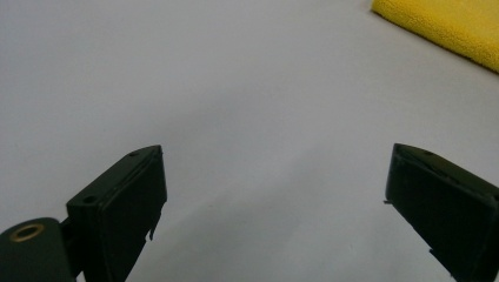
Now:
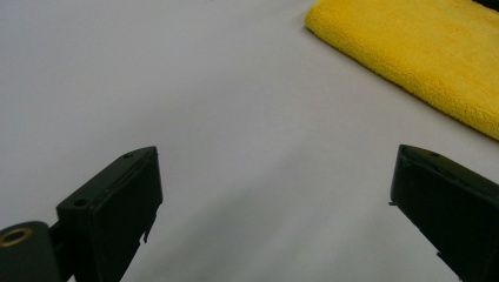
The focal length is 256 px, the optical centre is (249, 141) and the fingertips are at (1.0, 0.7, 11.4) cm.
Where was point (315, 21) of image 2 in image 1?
[384, 4]
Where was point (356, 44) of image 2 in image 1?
[424, 22]
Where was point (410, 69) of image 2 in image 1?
[479, 42]
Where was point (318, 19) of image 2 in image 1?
[387, 2]
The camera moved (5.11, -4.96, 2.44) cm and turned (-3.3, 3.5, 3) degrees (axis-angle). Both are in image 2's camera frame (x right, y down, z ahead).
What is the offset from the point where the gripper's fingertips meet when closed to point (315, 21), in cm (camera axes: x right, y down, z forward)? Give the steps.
Same point in image 1: (384, 4)
Lens distortion: small
Corrected for the turn = (384, 4) rotated by (3.3, -3.5, -3) degrees = (361, -18)
Shift in x = 361 − 315 = 46 px
Pixels from centre = 361 − 249 = 112 px
Depth = (focal length × move right − pixels from centre × move ahead) / shift = (256 × 5.11 − 112 × 2.44) / 46 = (1308.16 − 273.28) / 46 = 1034.88 / 46 = 22.5 cm
Right of the camera = (x − centre x) × depth / focal length = (315 − 249) × 22.5 / 256 = 5.8 cm
Down from the camera = (y − centre y) × depth / focal length = (21 − 141) × 22.5 / 256 = -10.5 cm
Offset = (right, down, depth) − fingertips = (5.8, -10.5, 22.5) − (1.0, 0.7, 11.4) = (4.8, -11.2, 11.1) cm
Between the fingers? no
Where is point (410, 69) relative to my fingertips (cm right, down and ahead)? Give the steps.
Same point in image 1: (479, 42)
Lens distortion: small
Corrected for the turn = (479, 42) rotated by (3.3, -3.5, -3) degrees = (452, 19)
Shift in y = 19 − 69 = -50 px
Pixels from centre = 19 − 141 = -122 px
Depth = (focal length × move down − pixels from centre × move ahead) / shift = (256 × (-4.96) − (-122) × 2.44) / (-50) = (-1269.76 − (-297.68)) / (-50) = -972.08 / (-50) = 19.4 cm
Right of the camera = (x − centre x) × depth / focal length = (410 − 249) × 19.4 / 256 = 12.2 cm
Down from the camera = (y − centre y) × depth / focal length = (69 − 141) × 19.4 / 256 = -5.5 cm
Offset = (right, down, depth) − fingertips = (12.2, -5.5, 19.4) − (1.0, 0.7, 11.4) = (11.2, -6.2, 8.0) cm
Between the fingers? no
